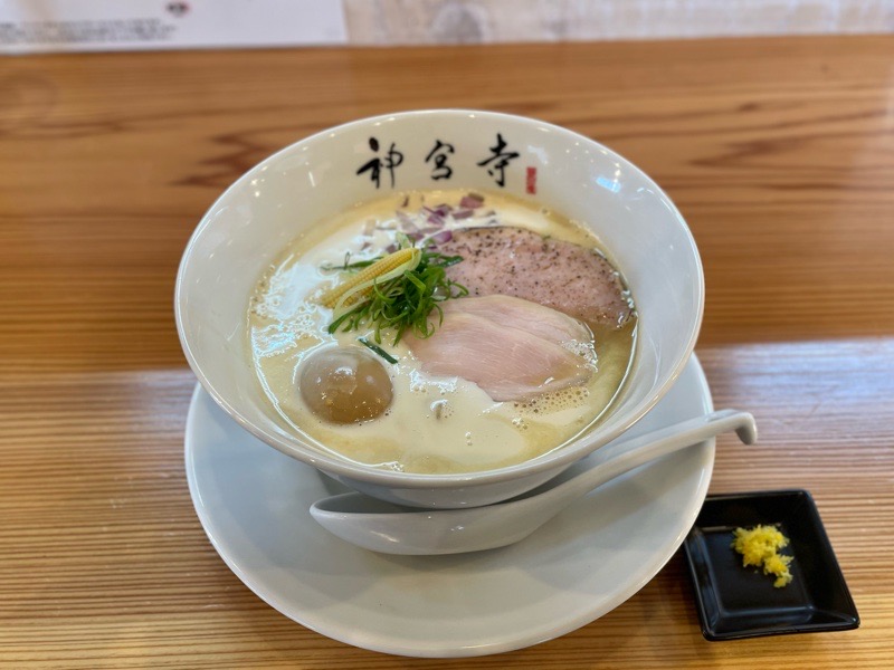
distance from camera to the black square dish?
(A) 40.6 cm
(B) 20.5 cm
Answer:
(A)
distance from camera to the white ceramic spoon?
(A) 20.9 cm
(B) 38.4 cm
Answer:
(B)
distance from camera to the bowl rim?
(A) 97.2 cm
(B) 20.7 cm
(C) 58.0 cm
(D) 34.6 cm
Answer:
(D)
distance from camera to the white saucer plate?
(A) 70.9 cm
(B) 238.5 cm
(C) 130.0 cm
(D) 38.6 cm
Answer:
(D)
